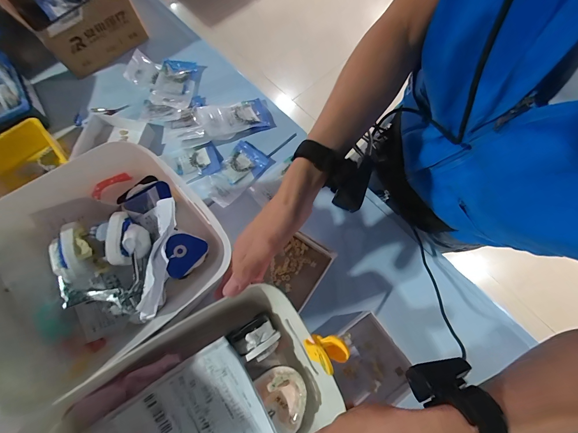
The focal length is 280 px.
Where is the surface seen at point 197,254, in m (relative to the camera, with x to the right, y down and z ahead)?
(-0.129, 0.053, 0.396)

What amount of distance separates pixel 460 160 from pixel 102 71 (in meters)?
0.775

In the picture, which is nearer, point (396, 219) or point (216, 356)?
point (216, 356)

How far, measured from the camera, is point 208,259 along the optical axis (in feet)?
1.365

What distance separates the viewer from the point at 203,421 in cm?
34.7

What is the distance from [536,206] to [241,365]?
1.218 ft

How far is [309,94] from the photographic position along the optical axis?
5.587 feet

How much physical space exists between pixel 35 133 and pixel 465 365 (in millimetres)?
830

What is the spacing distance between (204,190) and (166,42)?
0.480 meters

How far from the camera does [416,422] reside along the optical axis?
25.5 centimetres

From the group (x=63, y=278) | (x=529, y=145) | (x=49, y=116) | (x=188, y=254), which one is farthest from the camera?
(x=49, y=116)

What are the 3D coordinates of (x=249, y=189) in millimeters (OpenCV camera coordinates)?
(-81, -56, 573)

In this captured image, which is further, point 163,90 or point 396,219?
point 163,90

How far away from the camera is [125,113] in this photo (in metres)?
0.634

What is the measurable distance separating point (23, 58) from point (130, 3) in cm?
27.2

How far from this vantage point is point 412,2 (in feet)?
1.024

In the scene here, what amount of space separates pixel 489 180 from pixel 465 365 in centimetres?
21.6

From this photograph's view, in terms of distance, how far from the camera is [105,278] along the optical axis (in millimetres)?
382

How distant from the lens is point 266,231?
303 mm

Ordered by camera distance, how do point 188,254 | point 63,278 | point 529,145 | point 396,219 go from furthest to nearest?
point 396,219 > point 188,254 > point 63,278 > point 529,145

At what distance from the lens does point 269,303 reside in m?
0.408

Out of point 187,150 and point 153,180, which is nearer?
point 153,180

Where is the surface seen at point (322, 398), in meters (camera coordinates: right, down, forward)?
(0.045, 0.242, 0.373)
